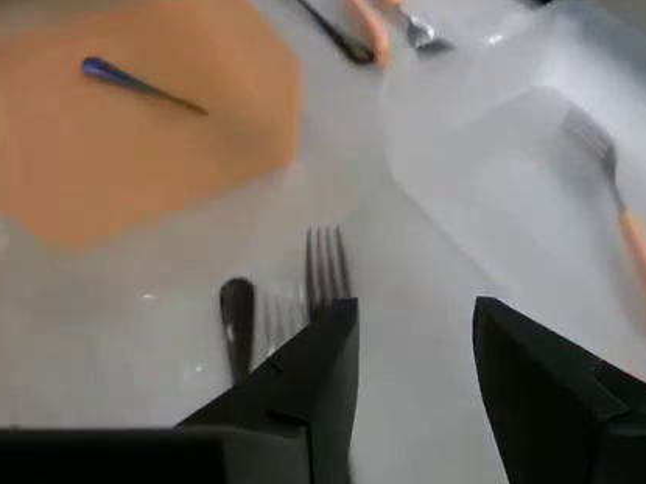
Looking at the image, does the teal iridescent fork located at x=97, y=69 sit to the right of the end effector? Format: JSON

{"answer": false}

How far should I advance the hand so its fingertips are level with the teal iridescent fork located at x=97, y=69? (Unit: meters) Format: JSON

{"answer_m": 0.314}

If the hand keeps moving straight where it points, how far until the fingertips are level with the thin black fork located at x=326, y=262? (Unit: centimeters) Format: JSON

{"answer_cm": 18.3}

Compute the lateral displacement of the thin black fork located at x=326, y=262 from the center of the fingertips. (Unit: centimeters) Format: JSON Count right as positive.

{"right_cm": -4.3}

